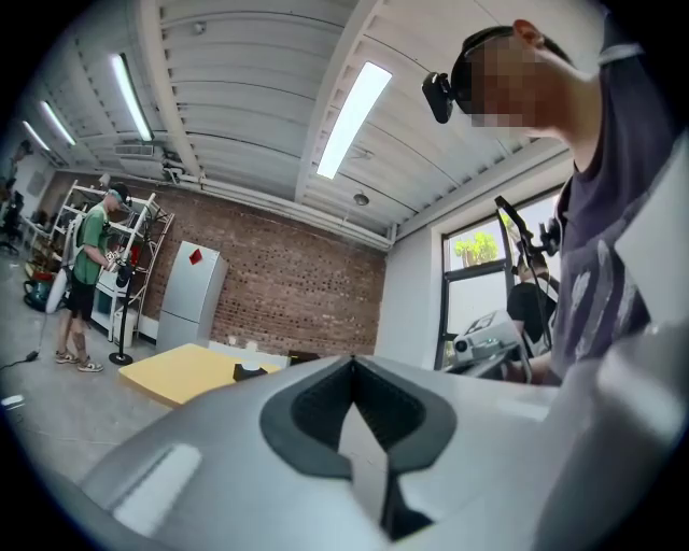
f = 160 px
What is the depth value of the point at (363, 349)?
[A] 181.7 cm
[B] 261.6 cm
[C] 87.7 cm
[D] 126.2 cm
[B]
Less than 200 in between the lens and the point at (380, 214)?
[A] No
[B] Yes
[B]
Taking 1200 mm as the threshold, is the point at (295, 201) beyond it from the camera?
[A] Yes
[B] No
[A]
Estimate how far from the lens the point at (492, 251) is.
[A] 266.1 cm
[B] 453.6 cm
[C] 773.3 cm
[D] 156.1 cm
[D]
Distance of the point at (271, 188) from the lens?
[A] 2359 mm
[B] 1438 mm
[A]
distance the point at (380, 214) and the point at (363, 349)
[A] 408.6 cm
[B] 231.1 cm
[B]
